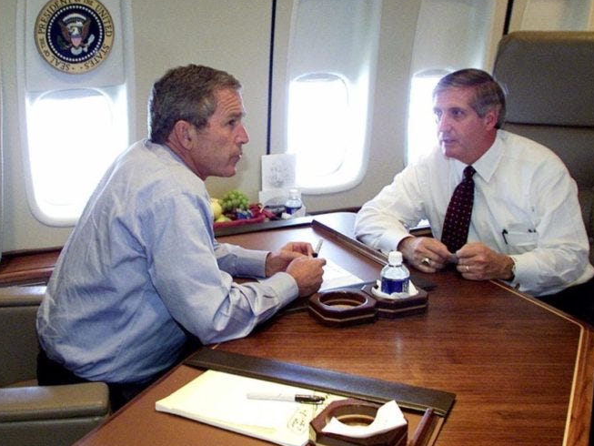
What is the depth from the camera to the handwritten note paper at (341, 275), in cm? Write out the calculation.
Edge pixels: (320, 288), (364, 281)
Actual span parallel to the image plane ≈ 12.9 cm
Apparent span = √((364 - 320)² + (288 - 281)²) = 45 px
Focal length ≈ 660 px
Distance = focal length · actual span / apparent span = 660 · 12.9 / 45 = 189.2 cm
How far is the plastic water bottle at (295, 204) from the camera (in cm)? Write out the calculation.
Edge pixels: (294, 188), (294, 217)
Actual span parallel to the image plane ≈ 14.7 cm
Apparent span = 217 - 188 = 29 px
Distance = focal length · actual span / apparent span = 660 · 14.7 / 29 = 334.6 cm
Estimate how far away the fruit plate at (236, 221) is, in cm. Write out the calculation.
Edge pixels: (213, 226), (265, 218)
Actual span parallel to the image plane ≈ 24.0 cm
Apparent span = √((265 - 213)² + (226 - 218)²) = 53 px
Distance = focal length · actual span / apparent span = 660 · 24.0 / 53 = 298.9 cm
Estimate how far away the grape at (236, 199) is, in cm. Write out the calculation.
Edge pixels: (220, 200), (249, 200)
Actual span parallel to the image plane ≈ 14.1 cm
Apparent span = 249 - 220 = 29 px
Distance = focal length · actual span / apparent span = 660 · 14.1 / 29 = 320.9 cm
